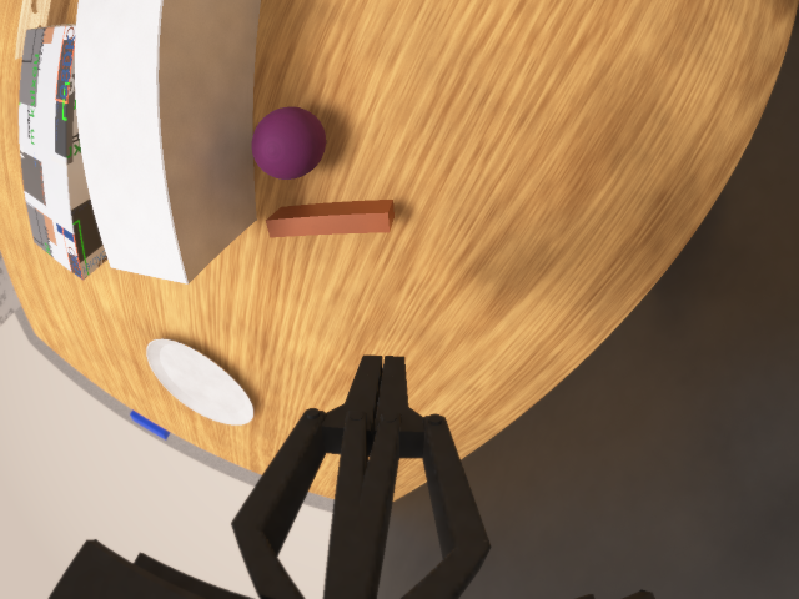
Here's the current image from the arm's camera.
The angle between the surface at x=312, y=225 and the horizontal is 0 degrees.
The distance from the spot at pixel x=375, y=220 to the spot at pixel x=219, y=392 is 33.0 cm.
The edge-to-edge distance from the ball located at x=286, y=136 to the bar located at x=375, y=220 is 2.4 cm.
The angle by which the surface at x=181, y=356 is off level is 0 degrees.
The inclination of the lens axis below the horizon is 53 degrees.
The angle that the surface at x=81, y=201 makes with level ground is 90 degrees.
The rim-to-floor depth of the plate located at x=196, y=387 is 1.0 cm.
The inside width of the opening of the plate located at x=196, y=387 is 16.6 cm.
